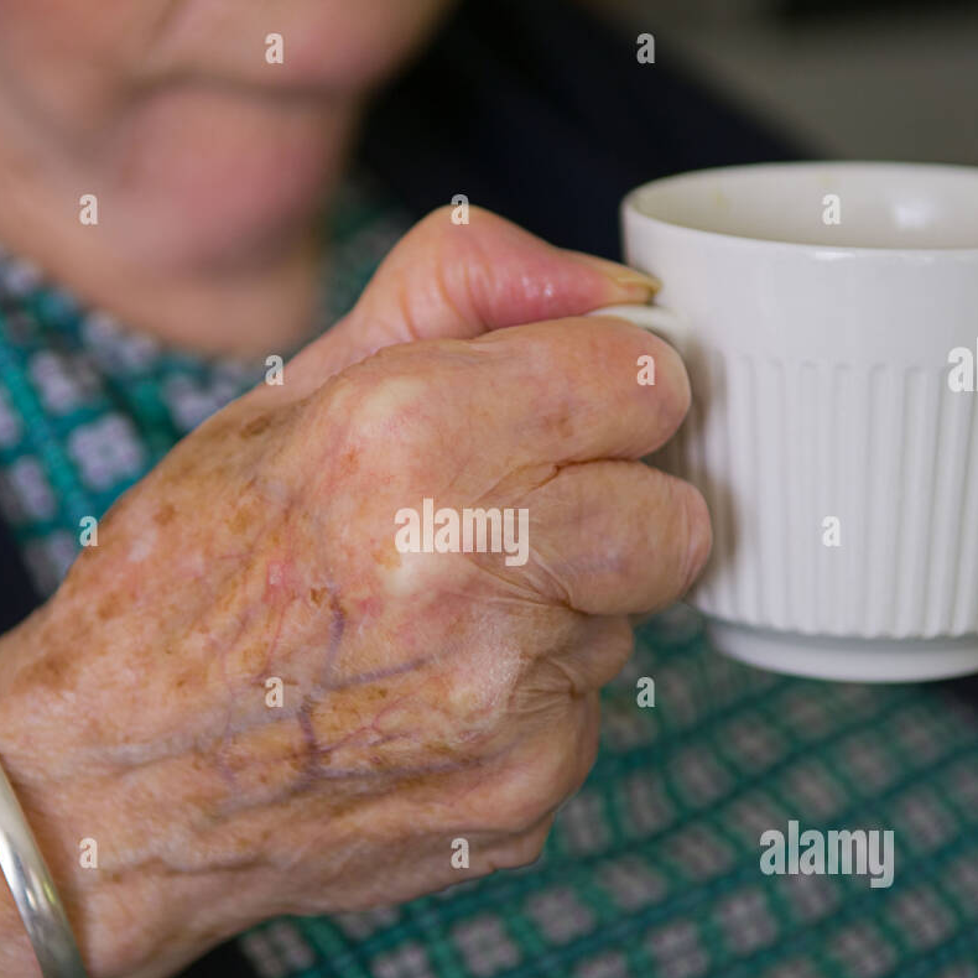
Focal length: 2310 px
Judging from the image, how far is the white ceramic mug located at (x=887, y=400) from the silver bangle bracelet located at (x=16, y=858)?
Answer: 15.1 cm
